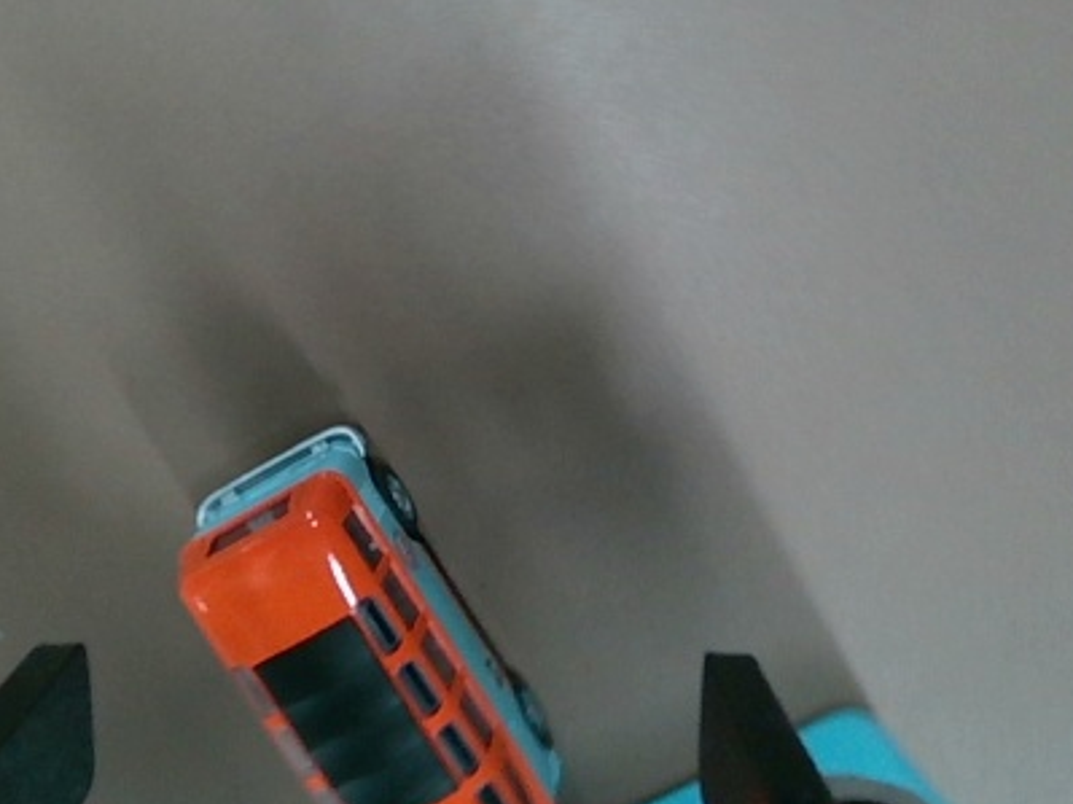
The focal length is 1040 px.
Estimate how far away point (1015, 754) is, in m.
0.294
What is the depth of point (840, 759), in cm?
28.6
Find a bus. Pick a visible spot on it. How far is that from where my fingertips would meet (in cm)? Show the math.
Where the fingertips would meet: pixel (406, 678), depth ≈ 16.4 cm
Bus: pixel (375, 721), depth ≈ 23.9 cm
Forward = object depth - fingertip depth = 23.9 - 16.4 = 7.5 cm
Right of the fingertips ≈ -1.2 cm
Down from the fingertips ≈ 3.7 cm
Straight-line distance = sqrt(forward^2 + right^2 + down^2) = sqrt(7.5^2 + (-1.2)^2 + 3.7^2) = 8.4 cm
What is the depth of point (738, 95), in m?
0.265
